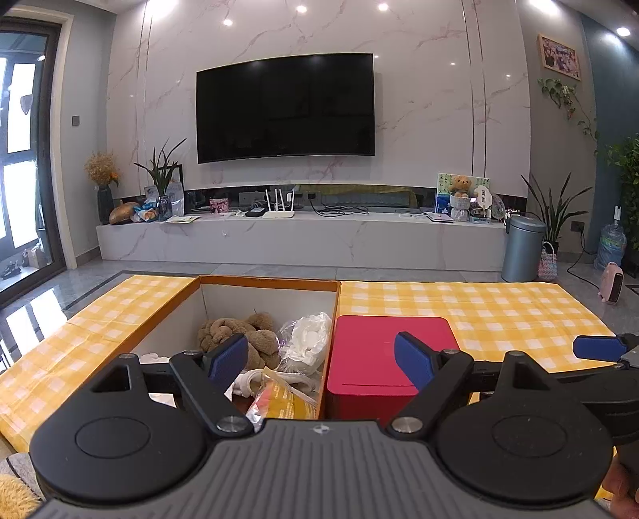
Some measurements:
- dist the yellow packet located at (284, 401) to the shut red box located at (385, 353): 0.1 meters
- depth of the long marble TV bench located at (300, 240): 1.8 meters
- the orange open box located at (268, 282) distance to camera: 0.4 meters
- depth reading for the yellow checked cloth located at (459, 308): 0.5 meters
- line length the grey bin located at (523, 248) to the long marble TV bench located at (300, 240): 1.3 meters
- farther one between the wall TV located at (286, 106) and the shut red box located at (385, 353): The wall TV
